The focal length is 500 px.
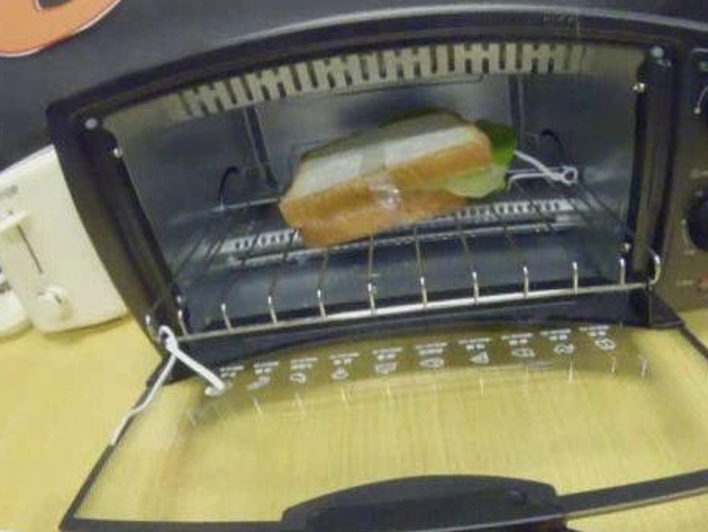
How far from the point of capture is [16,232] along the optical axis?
30.9 centimetres

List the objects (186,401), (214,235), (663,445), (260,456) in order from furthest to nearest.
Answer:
(214,235)
(186,401)
(260,456)
(663,445)

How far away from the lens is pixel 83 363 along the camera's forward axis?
322 mm

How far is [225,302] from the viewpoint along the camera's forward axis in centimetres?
28.8

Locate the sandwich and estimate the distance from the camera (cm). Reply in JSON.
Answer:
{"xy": [383, 177], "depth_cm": 22.6}

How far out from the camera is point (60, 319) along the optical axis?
35.4 cm

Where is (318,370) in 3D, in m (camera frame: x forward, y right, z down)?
(0.269, -0.020, 0.064)

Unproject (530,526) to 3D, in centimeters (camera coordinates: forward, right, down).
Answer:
(11.4, 4.8, 8.0)

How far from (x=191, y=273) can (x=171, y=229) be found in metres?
0.03

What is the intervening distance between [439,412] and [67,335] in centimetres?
31.4

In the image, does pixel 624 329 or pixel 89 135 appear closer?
pixel 89 135

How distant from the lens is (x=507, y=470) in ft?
0.60

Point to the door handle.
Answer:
[427,507]

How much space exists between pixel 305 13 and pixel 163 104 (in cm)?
7.6

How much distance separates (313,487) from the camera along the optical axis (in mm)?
193

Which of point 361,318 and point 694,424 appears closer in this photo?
point 694,424

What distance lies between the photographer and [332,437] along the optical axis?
0.719 ft

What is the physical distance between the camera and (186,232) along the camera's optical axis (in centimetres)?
28.4

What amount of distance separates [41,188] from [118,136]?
0.14 meters
